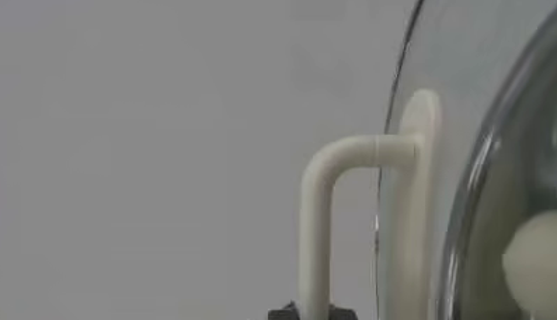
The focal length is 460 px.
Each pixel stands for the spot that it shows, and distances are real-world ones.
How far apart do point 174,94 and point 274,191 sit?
16.0cm

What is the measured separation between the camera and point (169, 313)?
1.803 feet

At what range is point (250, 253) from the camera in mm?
547

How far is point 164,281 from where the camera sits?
1.798ft

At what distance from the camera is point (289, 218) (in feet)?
1.790

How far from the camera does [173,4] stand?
1.788 ft

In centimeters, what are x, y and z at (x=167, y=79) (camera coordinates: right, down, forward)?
(-12.7, -9.1, 54.5)

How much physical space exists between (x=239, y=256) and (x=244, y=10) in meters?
0.283

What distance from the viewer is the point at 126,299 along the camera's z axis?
54.9 cm

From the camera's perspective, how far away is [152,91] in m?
0.546

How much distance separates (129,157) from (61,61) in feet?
0.444

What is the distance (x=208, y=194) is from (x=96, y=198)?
13.4cm

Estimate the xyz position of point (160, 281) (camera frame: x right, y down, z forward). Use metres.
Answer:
(-0.142, 0.146, 0.548)

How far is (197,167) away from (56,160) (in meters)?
0.166

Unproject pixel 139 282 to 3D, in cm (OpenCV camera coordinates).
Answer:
(-16.7, 14.8, 54.9)

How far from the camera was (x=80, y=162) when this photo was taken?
54.9cm

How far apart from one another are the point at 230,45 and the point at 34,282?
1.201ft

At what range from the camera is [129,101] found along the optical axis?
1.795 feet
